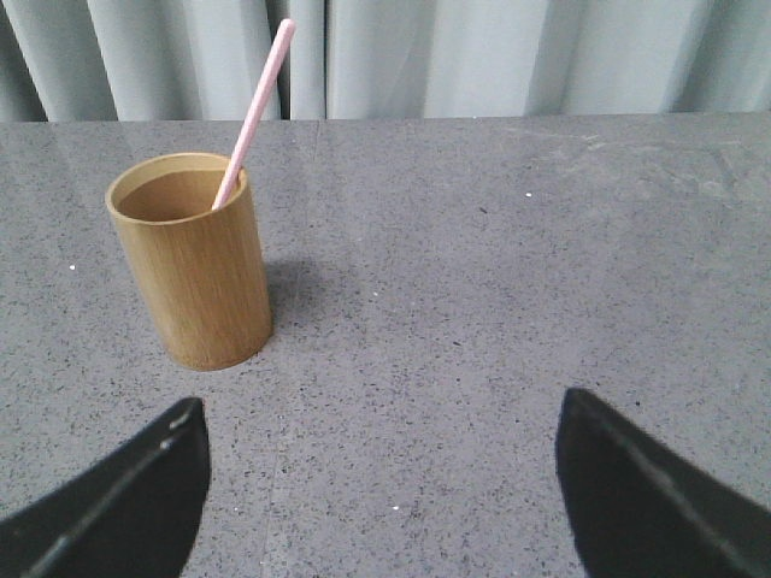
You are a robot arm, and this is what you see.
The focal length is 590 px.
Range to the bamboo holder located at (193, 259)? ~34.6 centimeters
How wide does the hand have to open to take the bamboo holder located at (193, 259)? ~7.7 centimeters
